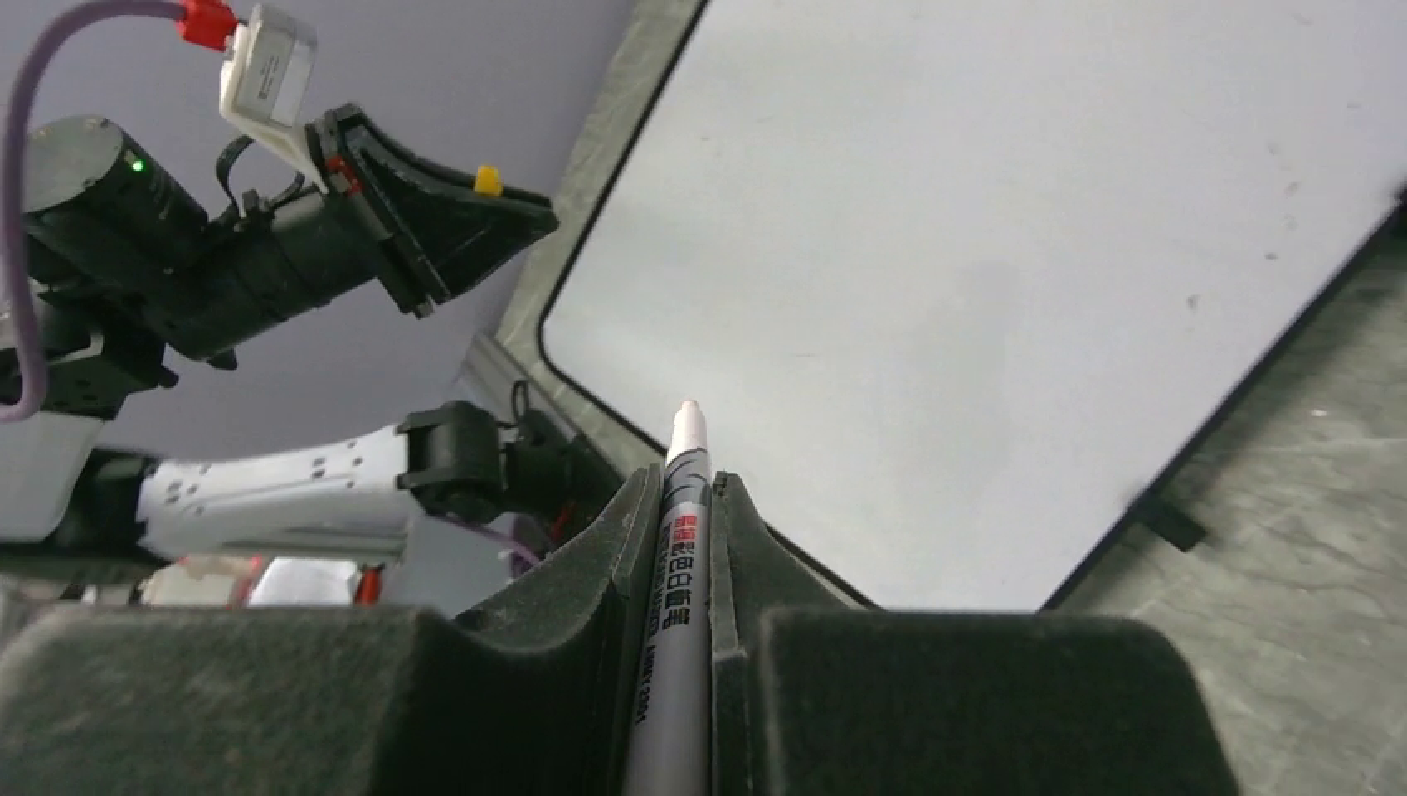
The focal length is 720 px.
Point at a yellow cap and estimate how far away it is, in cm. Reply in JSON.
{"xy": [485, 181], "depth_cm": 41.0}
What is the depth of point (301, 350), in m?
0.773
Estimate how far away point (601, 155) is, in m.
0.762
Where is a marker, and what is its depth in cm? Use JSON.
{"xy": [666, 755], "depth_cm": 7.7}
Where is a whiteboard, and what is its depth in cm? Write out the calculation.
Pixel: (979, 219)
Edges: (555, 305), (1304, 305)
Span in the image = 1304 - 555 = 749 px
True span ≈ 34.1 cm
Depth = focal length · true span / span in the image = 720 · 34.1 / 749 = 32.8 cm
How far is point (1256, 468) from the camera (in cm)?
30.6
